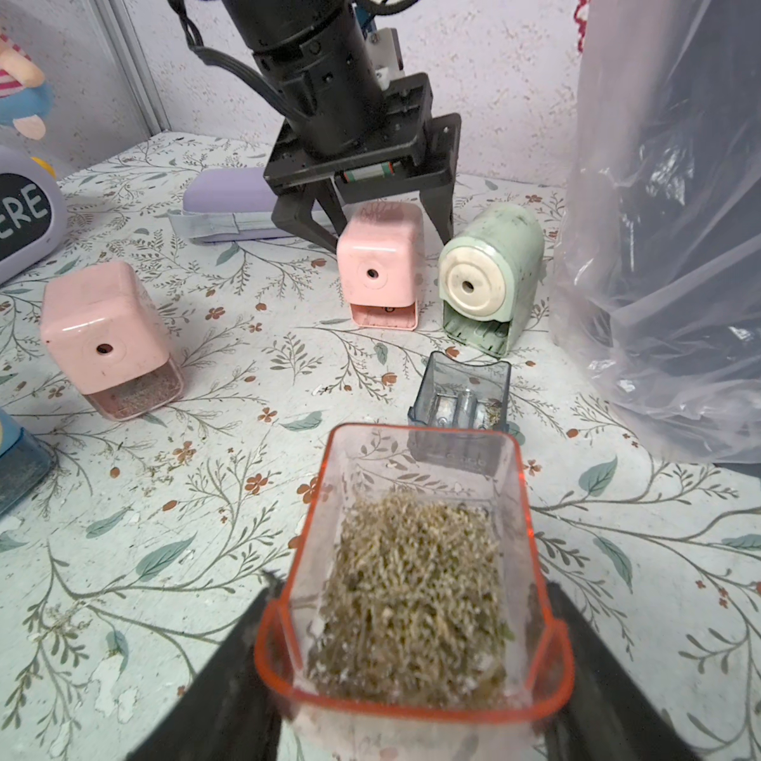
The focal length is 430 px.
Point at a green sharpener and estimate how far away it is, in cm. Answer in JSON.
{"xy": [491, 257], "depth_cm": 26.1}
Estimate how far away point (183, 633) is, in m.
0.208
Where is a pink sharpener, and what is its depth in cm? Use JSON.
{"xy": [102, 326], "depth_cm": 25.0}
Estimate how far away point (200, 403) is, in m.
0.306
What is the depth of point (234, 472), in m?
0.267
